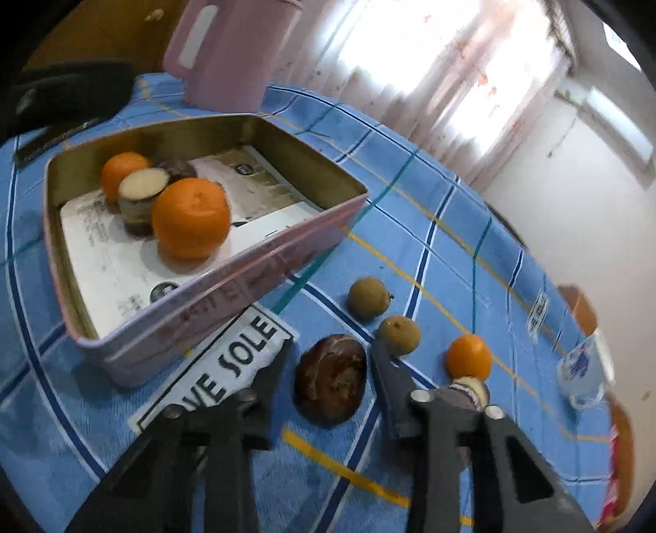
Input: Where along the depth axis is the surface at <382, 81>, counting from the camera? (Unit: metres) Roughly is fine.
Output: 0.90m
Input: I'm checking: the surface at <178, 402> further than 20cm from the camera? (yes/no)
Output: no
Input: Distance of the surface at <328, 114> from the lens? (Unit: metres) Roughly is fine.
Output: 0.34m
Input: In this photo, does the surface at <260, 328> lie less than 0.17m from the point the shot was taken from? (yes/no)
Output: yes
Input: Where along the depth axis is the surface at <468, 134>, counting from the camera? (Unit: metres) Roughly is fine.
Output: 1.42m
